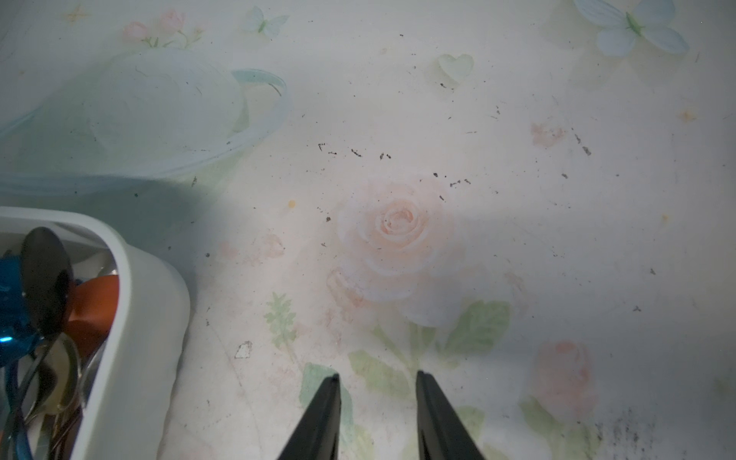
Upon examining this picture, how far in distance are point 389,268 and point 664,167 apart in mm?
252

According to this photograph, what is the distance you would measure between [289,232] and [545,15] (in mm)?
332

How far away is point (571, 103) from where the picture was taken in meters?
0.240

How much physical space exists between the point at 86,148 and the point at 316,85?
0.211 meters

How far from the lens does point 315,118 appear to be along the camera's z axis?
0.236 meters

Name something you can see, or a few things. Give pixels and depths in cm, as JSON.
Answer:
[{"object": "box", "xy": [131, 271], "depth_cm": 12.9}]

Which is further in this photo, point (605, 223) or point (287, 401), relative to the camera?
point (605, 223)

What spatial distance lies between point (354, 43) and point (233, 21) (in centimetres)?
13.0

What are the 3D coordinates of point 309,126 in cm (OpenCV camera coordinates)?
(-5.5, -9.2, 23.3)

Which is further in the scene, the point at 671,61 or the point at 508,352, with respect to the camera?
the point at 671,61

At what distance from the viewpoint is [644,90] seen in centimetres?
24.3

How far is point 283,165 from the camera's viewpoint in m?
0.222

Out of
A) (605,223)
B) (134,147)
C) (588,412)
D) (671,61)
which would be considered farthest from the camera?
(671,61)

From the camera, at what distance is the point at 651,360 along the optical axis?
181 millimetres

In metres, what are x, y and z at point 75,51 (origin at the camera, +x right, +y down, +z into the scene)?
(-0.298, -0.174, 0.261)

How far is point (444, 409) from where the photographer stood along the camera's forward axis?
7.3cm

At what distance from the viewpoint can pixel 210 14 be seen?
0.892 feet

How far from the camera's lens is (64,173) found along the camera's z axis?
0.729 ft
